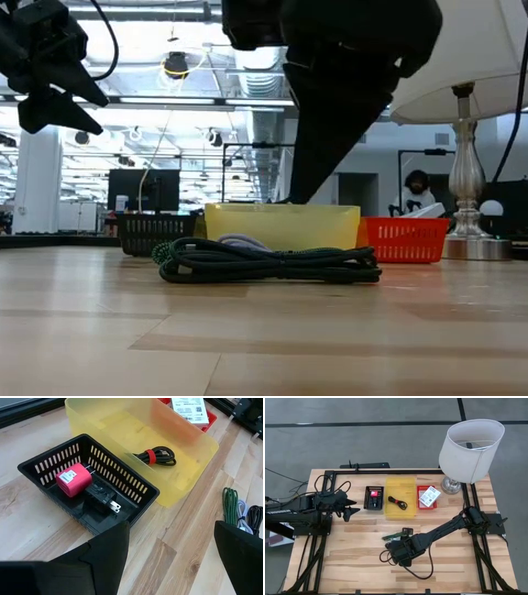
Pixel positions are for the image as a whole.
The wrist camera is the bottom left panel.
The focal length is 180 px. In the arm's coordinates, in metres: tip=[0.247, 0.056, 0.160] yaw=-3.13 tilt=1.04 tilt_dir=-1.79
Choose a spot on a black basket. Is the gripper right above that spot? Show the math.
Black basket: at (47, 467)
Going straight down, the gripper lands at: (118, 583)
Error right in the image ≈ -0.128 m
Error up in the image ≈ 0.133 m
Image right, in the arm's axes = (cos(yaw), sin(yaw)) = (cos(-3.13), sin(-3.13)) = (-1.000, -0.012)
Image up, in the arm's axes = (-sin(yaw), cos(yaw)) = (0.012, -1.000)
Move = error right · image right + error up · image up = -0.128 · (-1.000, -0.012) + 0.133 · (0.012, -1.000) = (0.130, -0.131) m
Goal = tip + move = (0.247, 0.056) + (0.130, -0.131) = (0.377, -0.075) m
Length of the move = √(0.130² + (-0.131)²) = 0.185 m
Lined up (within 0.02 m)? 0.185 ≥ 0.02, so no
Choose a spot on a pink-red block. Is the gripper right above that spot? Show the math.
Pink-red block: at (70, 481)
Going straight down, the gripper lands at: (118, 583)
Error right in the image ≈ -0.094 m
Error up in the image ≈ 0.120 m
Image right, in the arm's axes = (cos(yaw), sin(yaw)) = (cos(-3.13), sin(-3.13)) = (-1.000, -0.012)
Image up, in the arm's axes = (-sin(yaw), cos(yaw)) = (0.012, -1.000)
Move = error right · image right + error up · image up = -0.094 · (-1.000, -0.012) + 0.120 · (0.012, -1.000) = (0.095, -0.119) m
Goal = tip + move = (0.247, 0.056) + (0.095, -0.119) = (0.342, -0.063) m
Length of the move = √(0.095² + (-0.119)²) = 0.152 m
Lined up (within 0.02 m)? 0.152 ≥ 0.02, so no
